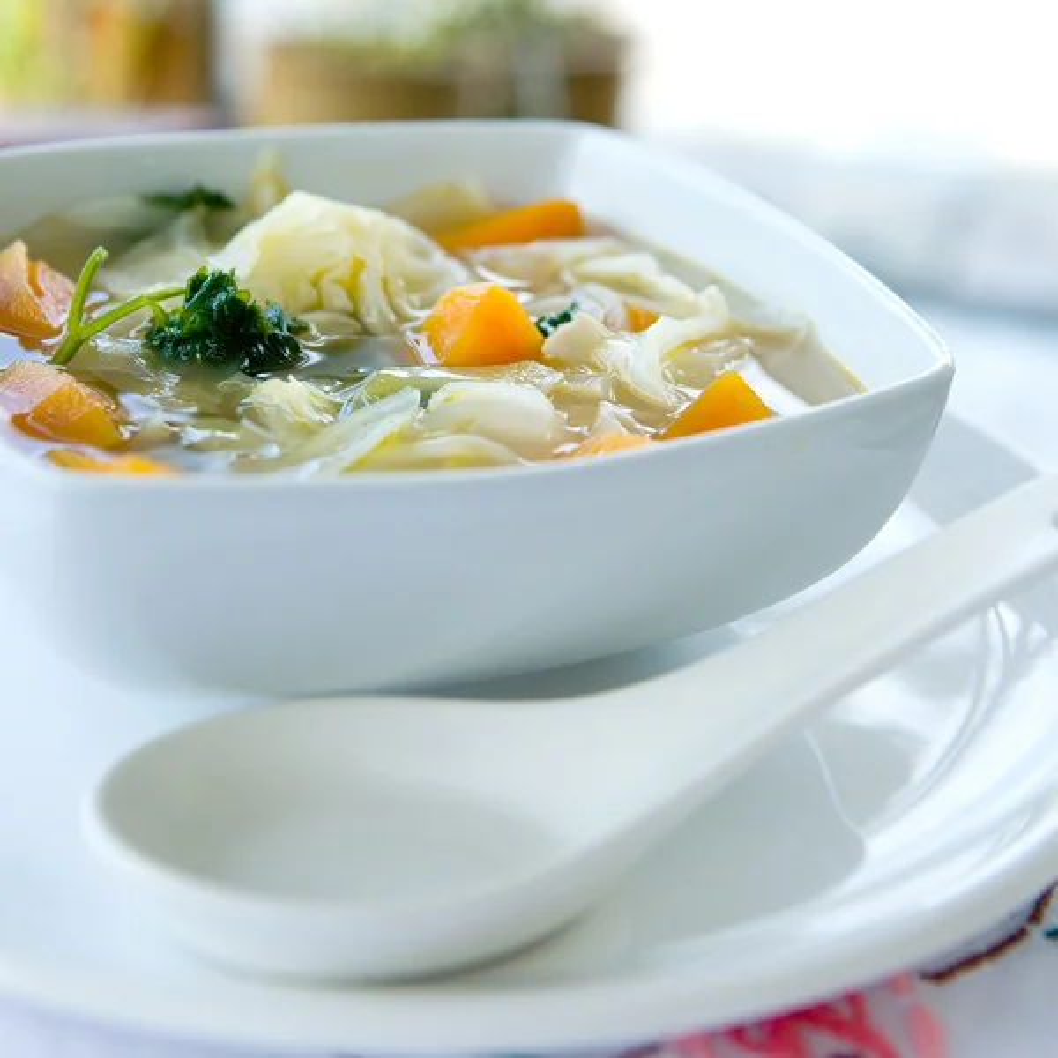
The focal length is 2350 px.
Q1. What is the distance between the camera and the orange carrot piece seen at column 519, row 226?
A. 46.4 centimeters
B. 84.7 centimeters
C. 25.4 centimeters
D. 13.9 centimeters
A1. A

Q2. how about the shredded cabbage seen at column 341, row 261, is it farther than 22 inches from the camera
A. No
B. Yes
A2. A

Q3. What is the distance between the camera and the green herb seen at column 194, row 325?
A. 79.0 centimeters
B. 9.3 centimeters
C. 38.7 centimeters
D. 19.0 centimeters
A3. C

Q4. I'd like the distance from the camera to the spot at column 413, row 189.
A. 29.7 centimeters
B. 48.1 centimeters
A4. B

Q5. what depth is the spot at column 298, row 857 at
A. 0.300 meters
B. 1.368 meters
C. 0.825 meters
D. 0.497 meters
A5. A

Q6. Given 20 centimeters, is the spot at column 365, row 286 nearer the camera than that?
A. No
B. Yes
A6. A

